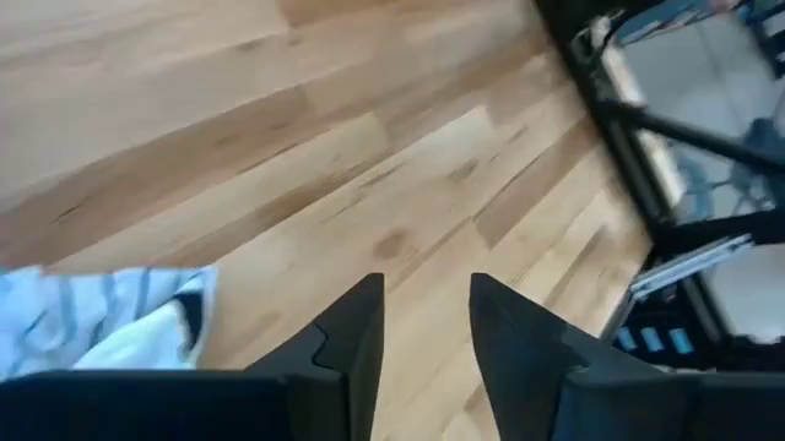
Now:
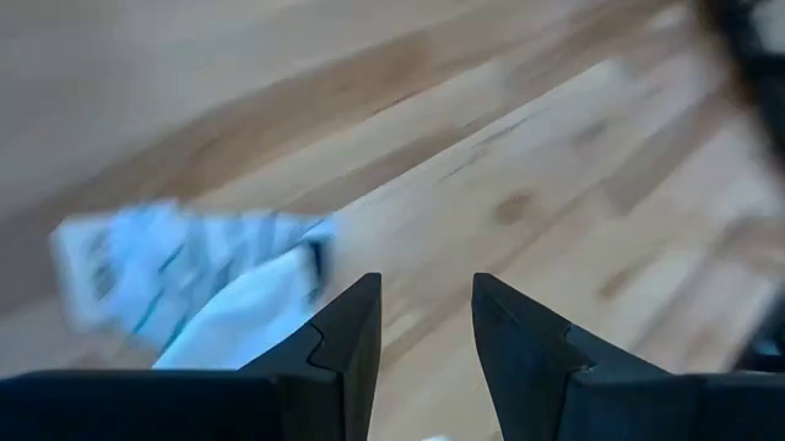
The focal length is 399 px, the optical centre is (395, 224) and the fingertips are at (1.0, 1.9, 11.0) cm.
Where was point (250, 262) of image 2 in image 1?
[129, 316]
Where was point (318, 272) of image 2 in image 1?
[191, 327]
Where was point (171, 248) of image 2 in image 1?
[36, 311]
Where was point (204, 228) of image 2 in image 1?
[71, 289]
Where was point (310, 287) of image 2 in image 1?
[184, 339]
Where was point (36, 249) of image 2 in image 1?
out of view
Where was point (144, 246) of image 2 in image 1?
[5, 311]
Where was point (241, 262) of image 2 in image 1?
[114, 319]
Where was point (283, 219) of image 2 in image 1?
[158, 275]
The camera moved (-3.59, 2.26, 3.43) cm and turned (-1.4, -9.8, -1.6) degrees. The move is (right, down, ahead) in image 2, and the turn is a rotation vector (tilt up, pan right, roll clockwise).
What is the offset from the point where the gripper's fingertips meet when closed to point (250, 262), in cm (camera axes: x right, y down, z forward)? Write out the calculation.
Same point in image 1: (129, 316)
Lens distortion: small, but the parallax is too slight for a reliable depth
Estimated depth ≈ 20.9 cm
Right of the camera = (x - centre x) * depth / focal length = (250 - 395) * 20.9 / 399 = -7.6 cm
Down from the camera = (y - centre y) * depth / focal length = (262 - 224) * 20.9 / 399 = 2.0 cm
From the fingertips = (right, down, depth) - fingertips = (-7.6, 2.0, 20.9) - (1.0, 1.9, 11.0) = (-8.6, 0.1, 9.9) cm
Would the fingertips close on that exact spot? no
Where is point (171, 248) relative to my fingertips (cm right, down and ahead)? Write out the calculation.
Same point in image 1: (36, 311)
Lens distortion: small
Without the rotation = (36, 311) rotated by (1.4, 9.8, 1.6) degrees = (143, 283)
Parallax in y = 283 - 248 = 35 px
Pixels from centre = 283 - 224 = 59 px
Depth = (focal length * move down - pixels from centre * move ahead) / parallax = (399 * 2.26 - 59 * 3.43) / 35 = (901.74 - 202.37) / 35 = 699.37 / 35 = 20.0 cm
Right of the camera ≈ -11.4 cm
Down from the camera ≈ 1.2 cm
From the fingertips = (right, down, depth) - fingertips = (-11.4, 1.2, 20.0) - (1.0, 1.9, 11.0) = (-12.4, -0.7, 9.0) cm
Would the fingertips close on that exact spot? no
